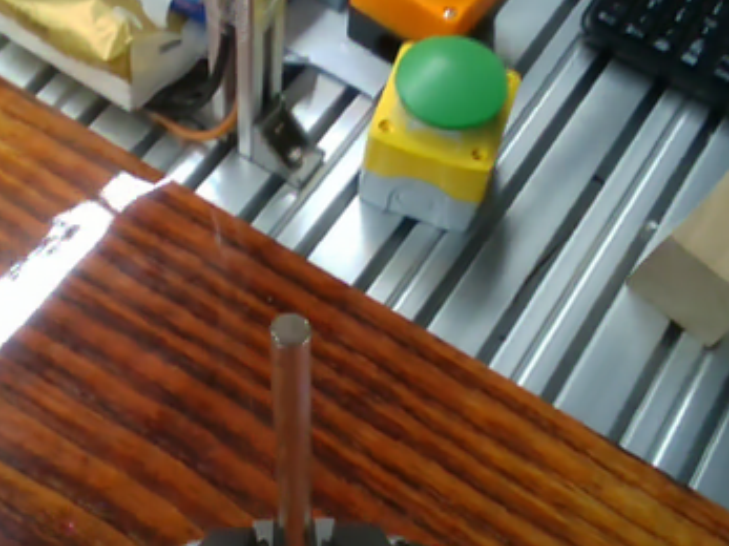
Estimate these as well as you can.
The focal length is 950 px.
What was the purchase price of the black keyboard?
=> The photo cannot show that.
Could you check which is nearer to the camera, pixel x=513, y=34 or the metal pole at x=248, y=22?
=> The metal pole at x=248, y=22.
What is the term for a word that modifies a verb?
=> A word that modifies a verb is called an adverb.
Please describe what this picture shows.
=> A rod extends over a glossy wooden surface beside a grooved metal platform holding a push button on a yellow and grey housing, part of a black keyboard, a wooden block and other items.
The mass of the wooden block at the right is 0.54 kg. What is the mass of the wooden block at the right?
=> The wooden block has a mass of 0.54 kg.
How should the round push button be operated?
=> Press it straight down, gently.
What is the distance between the camera and pixel x=11, y=288?
=> Approximately 51.3 cm.
